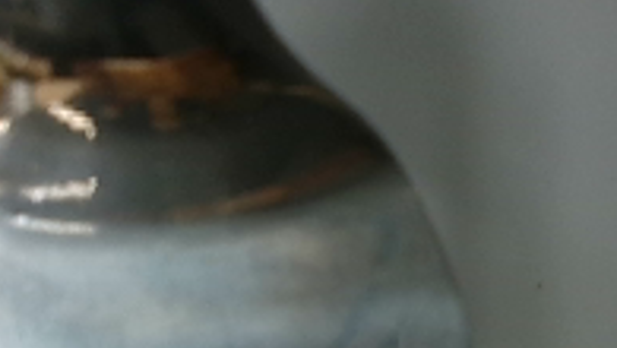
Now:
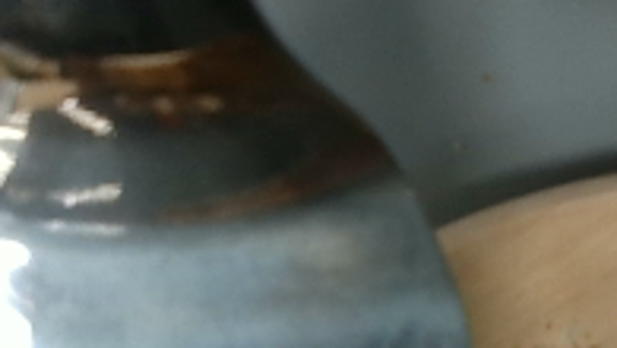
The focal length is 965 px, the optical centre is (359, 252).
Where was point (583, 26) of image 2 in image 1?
[532, 337]
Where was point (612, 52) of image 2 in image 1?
out of view
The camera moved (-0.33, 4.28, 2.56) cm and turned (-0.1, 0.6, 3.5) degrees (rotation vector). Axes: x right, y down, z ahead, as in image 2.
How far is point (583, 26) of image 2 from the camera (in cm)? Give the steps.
Same point in image 1: (532, 337)
Lens distortion: small
Without the rotation = (532, 337) rotated by (0.1, -0.6, -3.5) degrees = (526, 325)
Shift in y = 325 - 26 = 299 px
Pixels from centre = 325 - 252 = 73 px
Depth = (focal length * move down - pixels from centre * move ahead) / shift = (965 * 4.28 - 73 * 2.56) / 299 = (4130.2 - 186.88) / 299 = 3943.32 / 299 = 13.2 cm
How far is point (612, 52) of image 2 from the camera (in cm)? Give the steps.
Same point in image 1: out of view, so can't triangulate
Depth ~ 13.4 cm
